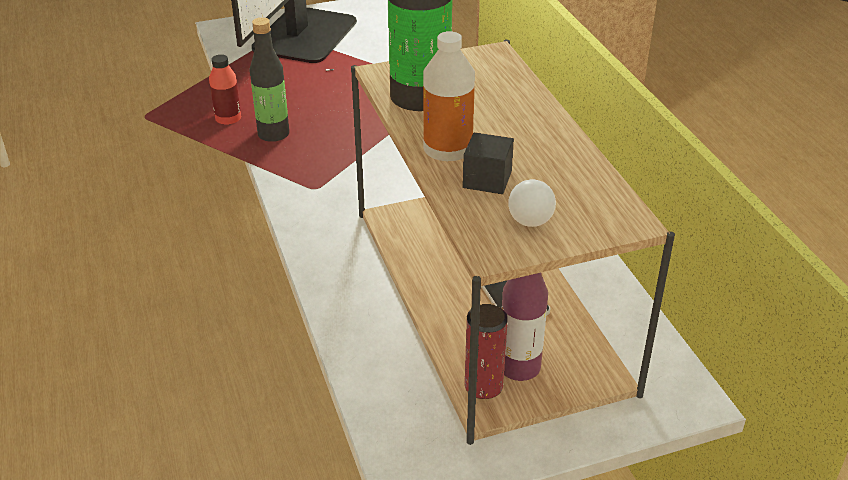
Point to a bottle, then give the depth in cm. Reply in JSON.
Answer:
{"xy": [448, 100], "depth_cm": 127.3}

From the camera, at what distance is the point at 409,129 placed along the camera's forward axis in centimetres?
139.1

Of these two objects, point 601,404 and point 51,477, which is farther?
point 51,477

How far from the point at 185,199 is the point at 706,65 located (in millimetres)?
1894

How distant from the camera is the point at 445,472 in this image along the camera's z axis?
4.231ft

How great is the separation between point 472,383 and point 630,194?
31.0cm

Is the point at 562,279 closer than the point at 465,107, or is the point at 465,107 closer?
the point at 465,107

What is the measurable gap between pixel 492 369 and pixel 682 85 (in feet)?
7.944

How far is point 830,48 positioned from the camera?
3702mm

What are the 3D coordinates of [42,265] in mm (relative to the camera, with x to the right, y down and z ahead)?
(-1045, 70, 2761)

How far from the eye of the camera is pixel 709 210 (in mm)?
1676

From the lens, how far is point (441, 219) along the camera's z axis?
4.064 feet

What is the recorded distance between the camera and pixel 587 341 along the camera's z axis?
4.769ft

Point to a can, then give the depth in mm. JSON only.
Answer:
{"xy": [488, 351], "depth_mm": 1305}

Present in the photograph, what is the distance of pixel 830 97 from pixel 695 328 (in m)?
1.969

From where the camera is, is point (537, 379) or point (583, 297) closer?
point (537, 379)

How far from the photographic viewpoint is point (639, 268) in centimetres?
196.5

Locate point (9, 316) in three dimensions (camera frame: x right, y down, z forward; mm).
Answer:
(-1070, 198, 2604)

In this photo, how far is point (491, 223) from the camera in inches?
48.33
